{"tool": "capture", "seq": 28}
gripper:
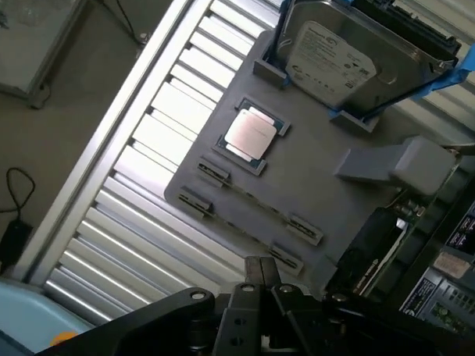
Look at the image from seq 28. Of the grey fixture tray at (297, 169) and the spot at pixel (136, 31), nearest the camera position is the grey fixture tray at (297, 169).
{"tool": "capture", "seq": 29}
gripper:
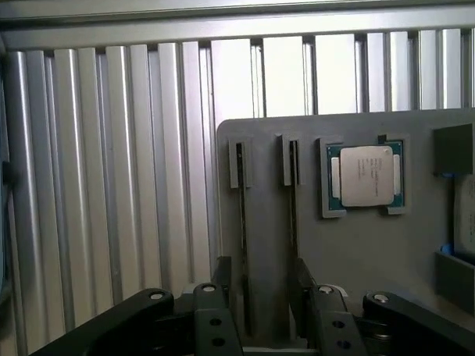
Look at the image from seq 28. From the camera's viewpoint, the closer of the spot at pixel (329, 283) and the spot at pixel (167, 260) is the spot at pixel (329, 283).
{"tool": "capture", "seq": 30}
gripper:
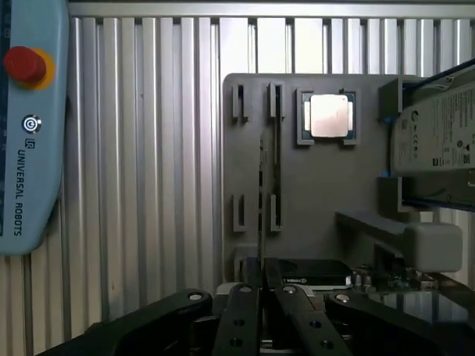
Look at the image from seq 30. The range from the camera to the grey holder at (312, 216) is 0.320 m.
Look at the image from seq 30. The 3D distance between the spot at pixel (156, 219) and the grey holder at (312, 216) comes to 0.164 m.
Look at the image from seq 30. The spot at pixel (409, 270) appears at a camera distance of 0.274 m.
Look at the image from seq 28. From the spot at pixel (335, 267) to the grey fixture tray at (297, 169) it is 0.103 m.
